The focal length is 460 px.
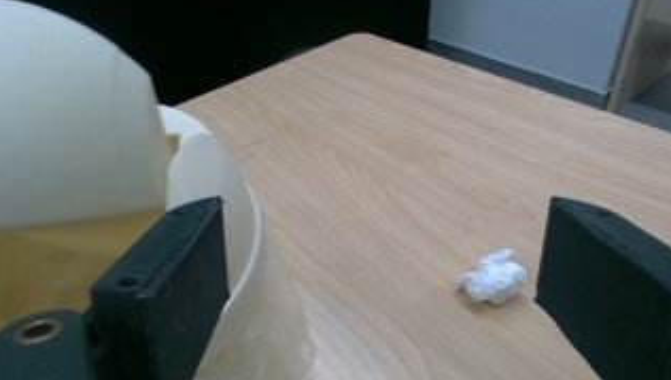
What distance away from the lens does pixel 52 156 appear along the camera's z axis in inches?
5.08

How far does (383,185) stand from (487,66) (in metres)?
1.437

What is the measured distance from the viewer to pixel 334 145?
469 millimetres

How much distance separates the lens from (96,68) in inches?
5.13

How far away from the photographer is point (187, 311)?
7.7 cm

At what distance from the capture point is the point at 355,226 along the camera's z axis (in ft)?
1.227

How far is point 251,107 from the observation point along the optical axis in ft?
1.811

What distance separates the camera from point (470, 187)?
15.59 inches

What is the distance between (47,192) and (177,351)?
0.085 metres

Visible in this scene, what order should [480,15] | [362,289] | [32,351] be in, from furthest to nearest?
[480,15] > [362,289] > [32,351]

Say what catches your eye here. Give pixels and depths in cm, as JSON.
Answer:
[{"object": "small crumpled white paper ball", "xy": [493, 279], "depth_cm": 28.9}, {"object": "bin", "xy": [213, 166], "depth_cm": 16.9}]

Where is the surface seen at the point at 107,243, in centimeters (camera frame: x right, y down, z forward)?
(-8.0, 1.9, 16.3)

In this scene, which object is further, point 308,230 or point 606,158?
point 606,158

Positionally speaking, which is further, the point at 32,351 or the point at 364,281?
the point at 364,281

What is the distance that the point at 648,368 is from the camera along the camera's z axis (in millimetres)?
69

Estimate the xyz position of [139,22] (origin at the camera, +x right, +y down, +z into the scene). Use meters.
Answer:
(-0.497, -0.425, 1.177)

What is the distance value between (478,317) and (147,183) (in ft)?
0.757

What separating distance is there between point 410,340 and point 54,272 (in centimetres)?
20.3
